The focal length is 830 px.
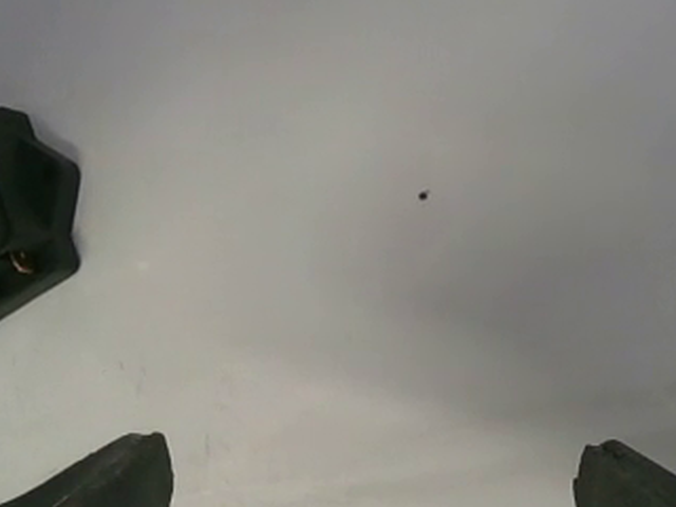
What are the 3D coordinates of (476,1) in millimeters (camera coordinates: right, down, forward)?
(32, -58, 197)

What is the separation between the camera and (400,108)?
20.3 cm

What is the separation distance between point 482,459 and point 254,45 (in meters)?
0.119

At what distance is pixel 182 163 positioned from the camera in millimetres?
228

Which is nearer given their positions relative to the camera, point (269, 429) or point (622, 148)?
point (622, 148)

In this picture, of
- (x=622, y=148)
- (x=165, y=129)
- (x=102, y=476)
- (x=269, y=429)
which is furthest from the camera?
(x=165, y=129)

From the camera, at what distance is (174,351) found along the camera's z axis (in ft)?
0.736

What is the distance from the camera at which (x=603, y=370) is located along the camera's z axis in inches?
6.94

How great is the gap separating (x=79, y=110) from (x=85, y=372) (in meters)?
0.074

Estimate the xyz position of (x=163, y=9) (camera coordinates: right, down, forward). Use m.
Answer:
(-0.046, -0.065, 0.235)

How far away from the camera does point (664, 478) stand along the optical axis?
114 mm

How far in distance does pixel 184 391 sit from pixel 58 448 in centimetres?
4.7

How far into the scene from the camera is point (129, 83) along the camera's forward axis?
9.38 inches

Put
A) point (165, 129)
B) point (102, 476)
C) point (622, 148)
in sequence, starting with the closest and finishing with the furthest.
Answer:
1. point (102, 476)
2. point (622, 148)
3. point (165, 129)

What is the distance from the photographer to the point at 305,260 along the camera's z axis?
210mm

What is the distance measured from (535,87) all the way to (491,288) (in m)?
0.046

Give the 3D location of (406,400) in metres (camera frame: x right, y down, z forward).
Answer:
(0.016, 0.035, 0.195)

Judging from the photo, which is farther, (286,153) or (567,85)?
(286,153)

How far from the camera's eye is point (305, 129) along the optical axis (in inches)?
8.40

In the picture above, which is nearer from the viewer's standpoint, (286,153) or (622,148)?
(622,148)

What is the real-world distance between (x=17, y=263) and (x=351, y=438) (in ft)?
0.349

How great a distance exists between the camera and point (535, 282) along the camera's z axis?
0.185m

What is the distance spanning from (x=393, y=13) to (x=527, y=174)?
5.2 cm
